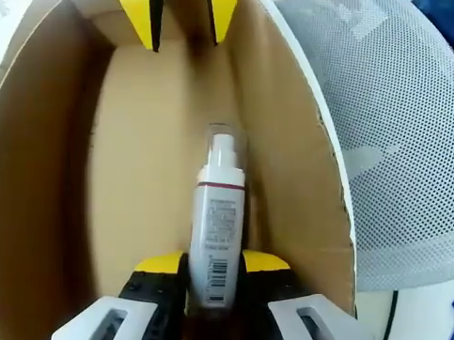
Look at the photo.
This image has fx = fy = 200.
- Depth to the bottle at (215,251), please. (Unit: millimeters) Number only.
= 97
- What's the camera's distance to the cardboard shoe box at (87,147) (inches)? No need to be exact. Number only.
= 5
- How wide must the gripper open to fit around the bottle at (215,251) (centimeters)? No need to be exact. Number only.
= 3
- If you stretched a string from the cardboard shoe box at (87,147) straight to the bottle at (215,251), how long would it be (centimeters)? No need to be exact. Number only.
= 12
